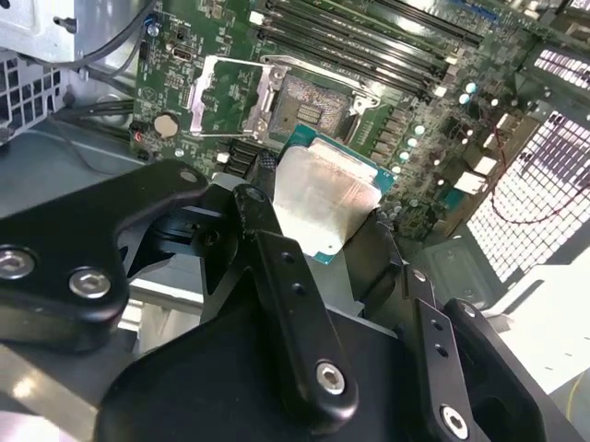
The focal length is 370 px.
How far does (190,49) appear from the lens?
11.08 inches

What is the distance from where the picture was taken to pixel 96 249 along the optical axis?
6.6 cm

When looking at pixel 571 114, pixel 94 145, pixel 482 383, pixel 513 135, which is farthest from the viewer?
pixel 94 145

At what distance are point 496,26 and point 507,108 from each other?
6.5cm

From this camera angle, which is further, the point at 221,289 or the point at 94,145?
the point at 94,145

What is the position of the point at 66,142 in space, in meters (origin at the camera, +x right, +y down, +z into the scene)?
(-0.199, -0.068, 0.318)

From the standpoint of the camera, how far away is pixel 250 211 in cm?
10.3

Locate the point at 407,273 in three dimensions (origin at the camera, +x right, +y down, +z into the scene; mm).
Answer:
(36, 17, 116)

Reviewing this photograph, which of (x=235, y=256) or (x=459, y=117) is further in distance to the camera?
(x=459, y=117)

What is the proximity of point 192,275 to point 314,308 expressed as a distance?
0.183 m

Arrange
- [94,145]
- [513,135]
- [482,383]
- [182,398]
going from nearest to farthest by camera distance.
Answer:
[182,398] → [482,383] → [513,135] → [94,145]

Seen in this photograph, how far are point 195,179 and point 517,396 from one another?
0.099m

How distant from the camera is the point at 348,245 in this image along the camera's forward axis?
15.4 cm

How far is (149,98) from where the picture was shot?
0.305m

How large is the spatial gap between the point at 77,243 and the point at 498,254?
0.292 meters

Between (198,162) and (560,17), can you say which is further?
(198,162)

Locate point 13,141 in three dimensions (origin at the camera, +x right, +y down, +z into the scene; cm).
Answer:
(-22.9, -6.4, 29.6)

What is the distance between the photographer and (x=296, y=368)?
2.37 inches

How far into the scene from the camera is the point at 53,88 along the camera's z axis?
296 millimetres

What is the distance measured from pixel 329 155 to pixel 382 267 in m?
0.045

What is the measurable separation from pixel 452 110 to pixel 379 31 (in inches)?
3.59

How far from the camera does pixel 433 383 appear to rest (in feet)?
0.236

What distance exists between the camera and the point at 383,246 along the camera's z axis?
0.131 meters
